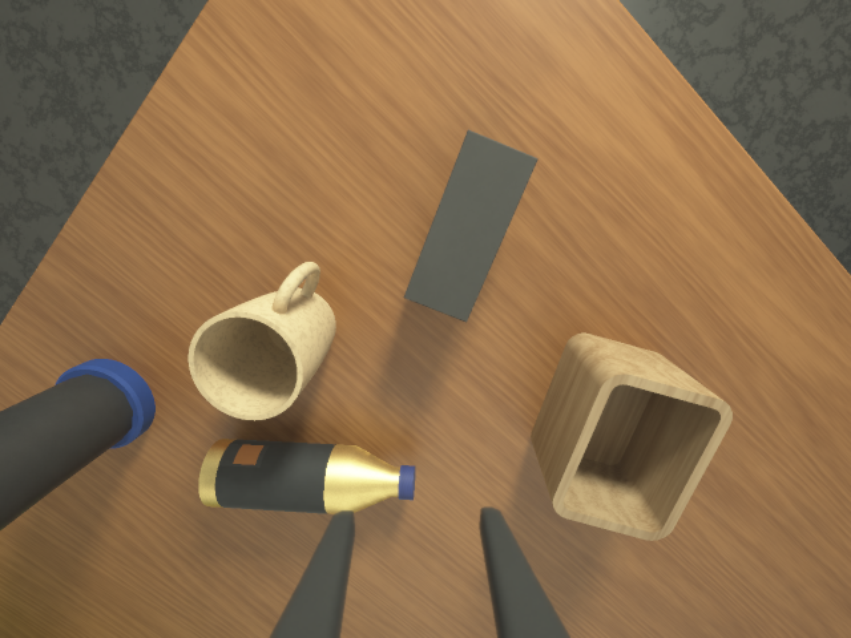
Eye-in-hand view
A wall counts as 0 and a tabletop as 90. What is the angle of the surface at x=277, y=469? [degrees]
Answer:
~44 degrees
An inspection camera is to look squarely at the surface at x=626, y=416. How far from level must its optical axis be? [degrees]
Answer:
~90 degrees
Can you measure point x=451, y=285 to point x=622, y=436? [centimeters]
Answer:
~22.9 centimetres
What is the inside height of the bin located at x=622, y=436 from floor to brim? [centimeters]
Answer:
~8.4 centimetres
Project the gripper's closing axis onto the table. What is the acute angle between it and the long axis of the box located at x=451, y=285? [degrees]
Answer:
~69 degrees
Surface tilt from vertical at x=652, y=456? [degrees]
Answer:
~0 degrees
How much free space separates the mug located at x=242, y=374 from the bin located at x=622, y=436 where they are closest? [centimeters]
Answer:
~19.9 centimetres
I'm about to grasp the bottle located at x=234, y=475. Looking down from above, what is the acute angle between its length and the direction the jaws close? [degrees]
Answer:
~1 degree
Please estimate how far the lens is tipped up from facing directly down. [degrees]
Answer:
~16 degrees
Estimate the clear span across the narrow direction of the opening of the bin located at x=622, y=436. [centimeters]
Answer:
~7.9 centimetres
